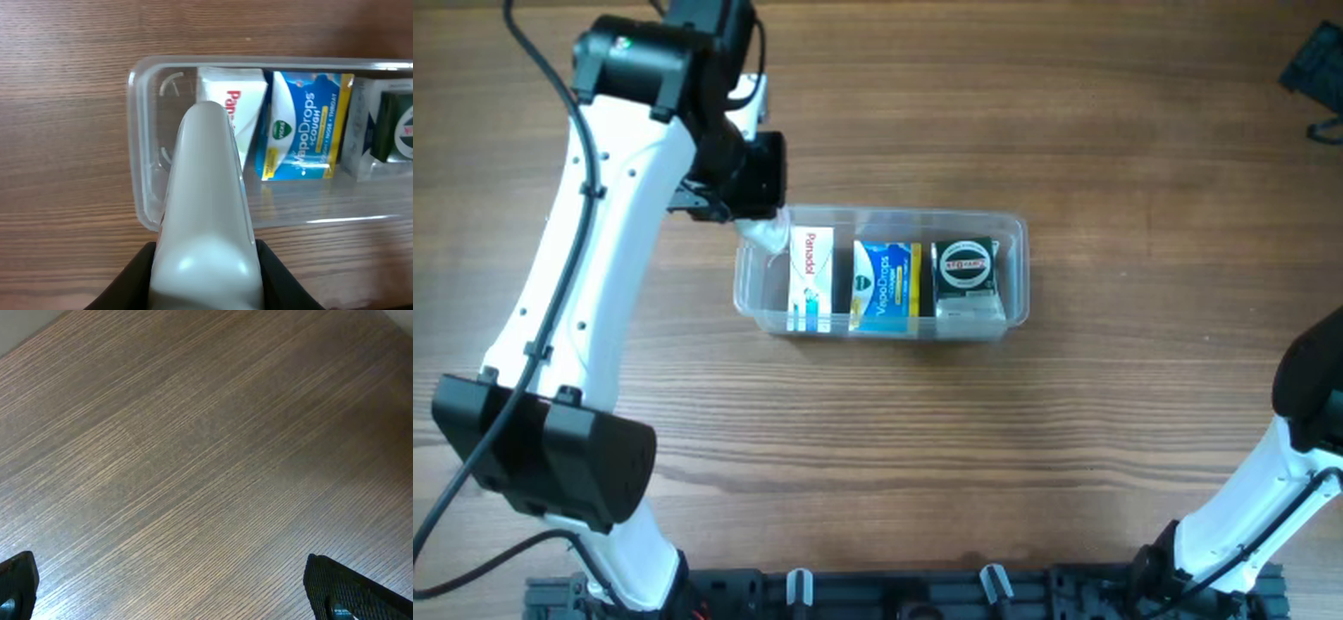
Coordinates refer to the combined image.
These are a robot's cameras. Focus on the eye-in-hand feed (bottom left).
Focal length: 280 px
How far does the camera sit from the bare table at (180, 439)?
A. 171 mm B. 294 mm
B.
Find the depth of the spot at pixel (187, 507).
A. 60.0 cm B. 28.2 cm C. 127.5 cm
B.
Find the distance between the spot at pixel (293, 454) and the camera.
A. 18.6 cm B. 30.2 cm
B.
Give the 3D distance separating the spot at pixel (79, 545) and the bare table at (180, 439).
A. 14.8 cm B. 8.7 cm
A.
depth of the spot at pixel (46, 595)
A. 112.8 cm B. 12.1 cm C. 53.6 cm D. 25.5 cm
D.
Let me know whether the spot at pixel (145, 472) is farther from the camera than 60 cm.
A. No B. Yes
A.
